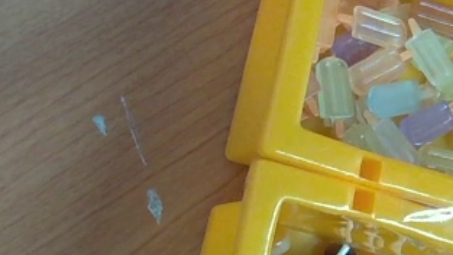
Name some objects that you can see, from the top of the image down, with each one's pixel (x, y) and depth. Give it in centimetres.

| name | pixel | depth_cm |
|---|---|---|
| miniature popsicle | [384, 65] | 25.6 |
| miniature popsicle | [335, 97] | 24.7 |

